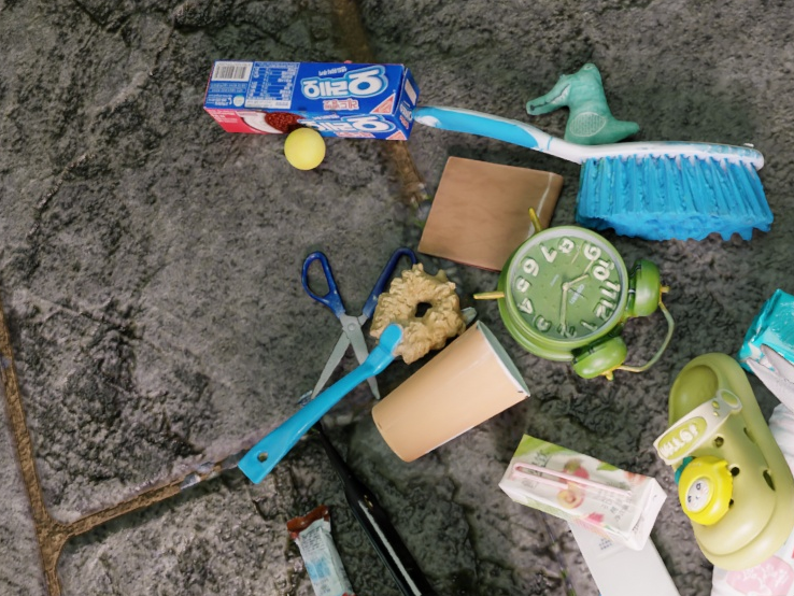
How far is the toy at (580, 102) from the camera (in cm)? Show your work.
Opposite edges: (563, 74), (613, 143)
Real size across the view ≈ 7.8 cm
Size in pixels = sqrt((613 - 563)^2 + (143 - 74)^2) = 85 px
Focal length ≈ 990 px
Depth = focal length * real size / size in pixels = 990 * 7.8 / 85 = 90.8 cm
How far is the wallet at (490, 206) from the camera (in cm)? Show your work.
Opposite edges: (436, 191), (550, 222)
Real size across the view ≈ 10.9 cm
Size in pixels = sqrt((550 - 436)^2 + (222 - 191)^2) = 118 px
Depth = focal length * real size / size in pixels = 990 * 10.9 / 118 = 91.4 cm
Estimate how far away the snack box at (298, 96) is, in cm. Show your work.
Opposite edges: (205, 93), (417, 104)
Real size across the view ≈ 21.0 cm
Size in pixels = sqrt((417 - 205)^2 + (104 - 93)^2) = 212 px
Depth = focal length * real size / size in pixels = 990 * 21.0 / 212 = 98.1 cm
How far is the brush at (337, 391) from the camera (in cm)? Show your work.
Opposite edges: (237, 465), (457, 299)
Real size across the view ≈ 23.9 cm
Size in pixels = sqrt((457 - 237)^2 + (465 - 299)^2) = 276 px
Depth = focal length * real size / size in pixels = 990 * 23.9 / 276 = 85.7 cm
